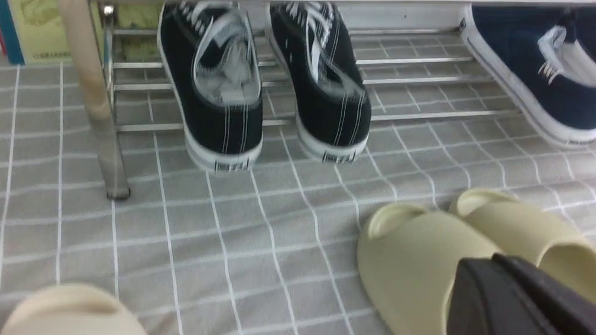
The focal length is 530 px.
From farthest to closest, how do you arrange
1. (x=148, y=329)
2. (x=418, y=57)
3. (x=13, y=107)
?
(x=418, y=57)
(x=13, y=107)
(x=148, y=329)

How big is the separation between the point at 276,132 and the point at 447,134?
219mm

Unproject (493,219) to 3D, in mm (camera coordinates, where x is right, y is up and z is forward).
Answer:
(183, -49, 507)

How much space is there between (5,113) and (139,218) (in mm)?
208

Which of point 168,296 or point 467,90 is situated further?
point 467,90

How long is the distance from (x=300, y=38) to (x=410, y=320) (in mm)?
274

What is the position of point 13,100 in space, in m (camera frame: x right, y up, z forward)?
(-0.315, 0.075, 0.586)

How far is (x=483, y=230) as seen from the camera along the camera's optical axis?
502mm

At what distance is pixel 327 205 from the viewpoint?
0.558 meters

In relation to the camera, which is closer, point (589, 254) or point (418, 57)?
point (589, 254)

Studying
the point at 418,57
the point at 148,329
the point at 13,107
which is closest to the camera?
the point at 148,329

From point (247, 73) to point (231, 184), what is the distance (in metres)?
0.135

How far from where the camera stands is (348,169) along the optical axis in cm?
60.3

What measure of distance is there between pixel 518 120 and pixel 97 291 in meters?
0.568

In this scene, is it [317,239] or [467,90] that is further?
[467,90]

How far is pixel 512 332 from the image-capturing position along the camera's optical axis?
90 millimetres

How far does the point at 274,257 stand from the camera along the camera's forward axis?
0.502 m

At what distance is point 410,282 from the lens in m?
0.444

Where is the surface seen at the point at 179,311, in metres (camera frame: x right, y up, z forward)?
(-0.100, -0.121, 0.448)

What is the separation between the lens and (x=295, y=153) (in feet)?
1.984

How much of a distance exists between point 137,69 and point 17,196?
0.735 feet

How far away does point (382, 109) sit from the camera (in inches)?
27.22

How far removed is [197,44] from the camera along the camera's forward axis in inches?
19.13
